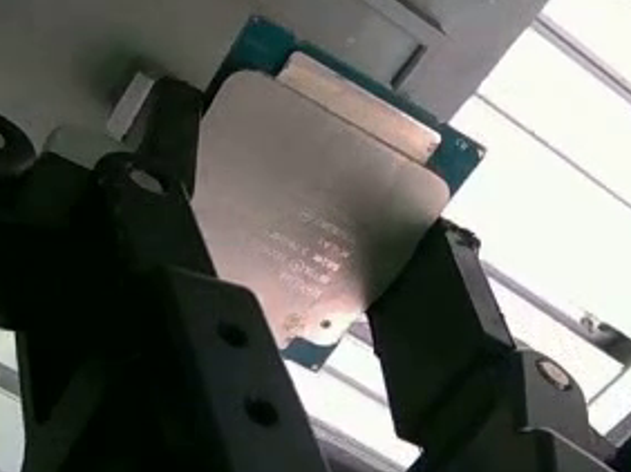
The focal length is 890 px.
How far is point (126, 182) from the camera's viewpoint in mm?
106

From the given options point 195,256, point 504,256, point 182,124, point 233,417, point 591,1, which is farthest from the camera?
point 504,256

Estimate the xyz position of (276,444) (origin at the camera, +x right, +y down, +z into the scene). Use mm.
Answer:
(-3, 18, 75)

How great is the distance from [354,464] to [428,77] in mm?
153

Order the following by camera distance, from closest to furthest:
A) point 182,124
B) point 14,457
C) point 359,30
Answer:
point 182,124
point 359,30
point 14,457

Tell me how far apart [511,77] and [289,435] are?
17.8cm

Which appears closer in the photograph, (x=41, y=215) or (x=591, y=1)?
(x=41, y=215)

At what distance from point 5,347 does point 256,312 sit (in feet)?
0.65

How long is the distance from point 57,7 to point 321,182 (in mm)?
106

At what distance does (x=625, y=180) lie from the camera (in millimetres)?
254

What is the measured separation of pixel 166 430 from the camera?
0.250ft

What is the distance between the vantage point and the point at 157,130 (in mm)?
125

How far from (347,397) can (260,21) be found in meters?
0.17

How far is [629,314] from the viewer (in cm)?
27.5

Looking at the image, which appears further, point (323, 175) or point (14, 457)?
point (14, 457)

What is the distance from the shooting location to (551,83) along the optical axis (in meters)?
0.24

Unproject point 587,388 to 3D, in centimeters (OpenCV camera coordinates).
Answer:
(8.5, 4.8, 28.7)

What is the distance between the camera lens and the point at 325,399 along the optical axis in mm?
283

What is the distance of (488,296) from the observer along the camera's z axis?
13.9cm

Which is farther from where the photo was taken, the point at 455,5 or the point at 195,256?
the point at 455,5

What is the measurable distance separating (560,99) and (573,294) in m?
0.06

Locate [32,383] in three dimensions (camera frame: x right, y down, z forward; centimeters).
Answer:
(-3.3, 1.7, 10.1)

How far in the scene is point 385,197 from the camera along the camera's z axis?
0.14m
